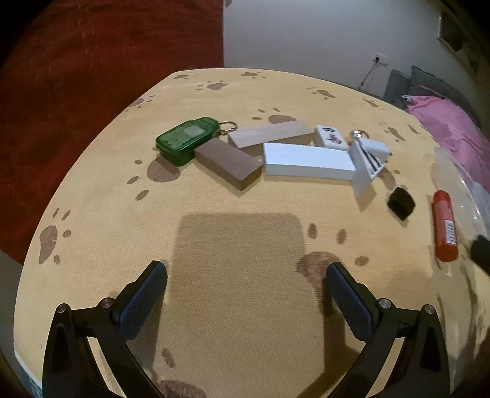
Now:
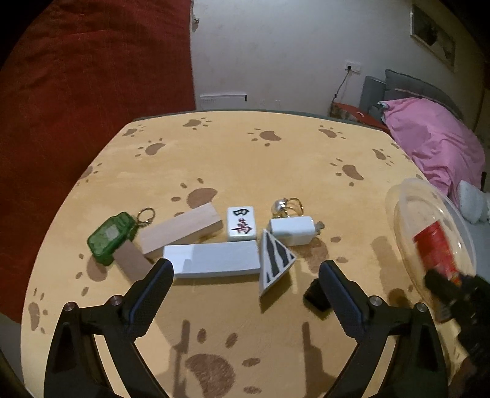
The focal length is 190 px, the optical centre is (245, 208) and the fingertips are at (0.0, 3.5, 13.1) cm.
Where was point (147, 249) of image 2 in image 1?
[243, 144]
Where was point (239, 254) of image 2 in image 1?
[336, 158]
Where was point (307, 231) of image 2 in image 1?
[384, 151]
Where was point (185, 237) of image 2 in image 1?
[283, 139]
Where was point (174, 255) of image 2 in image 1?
[276, 150]
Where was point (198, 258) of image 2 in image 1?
[302, 155]
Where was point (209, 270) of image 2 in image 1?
[314, 165]
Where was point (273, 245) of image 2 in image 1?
[366, 152]
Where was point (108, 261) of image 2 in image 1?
[185, 159]
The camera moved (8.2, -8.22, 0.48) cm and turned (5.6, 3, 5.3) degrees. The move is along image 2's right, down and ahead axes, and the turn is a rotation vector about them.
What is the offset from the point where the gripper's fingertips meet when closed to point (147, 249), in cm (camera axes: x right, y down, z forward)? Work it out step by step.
In image 1: (243, 144)
Lens distortion: too large to triangulate
Estimated depth: about 16.8 cm
Right of the camera: about -9.8 cm
Down from the camera: about 4.1 cm
From the fingertips = (right, down, depth) - fingertips = (-9.8, 4.1, 16.8) - (0.0, 3.5, 13.1) = (-9.8, 0.6, 3.7) cm
Would the fingertips close on that exact spot? no
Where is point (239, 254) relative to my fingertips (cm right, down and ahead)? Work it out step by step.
In image 1: (336, 158)
Lens distortion: too large to triangulate
Estimated depth: about 16.8 cm
Right of the camera = (x - centre x) * depth / focal length = (239 - 245) * 16.8 / 190 = -0.5 cm
Down from the camera = (y - centre y) * depth / focal length = (254 - 208) * 16.8 / 190 = 4.1 cm
From the fingertips = (right, down, depth) - fingertips = (-0.5, 4.1, 16.8) - (0.0, 3.5, 13.1) = (-0.5, 0.6, 3.7) cm
Would the fingertips close on that exact spot? no
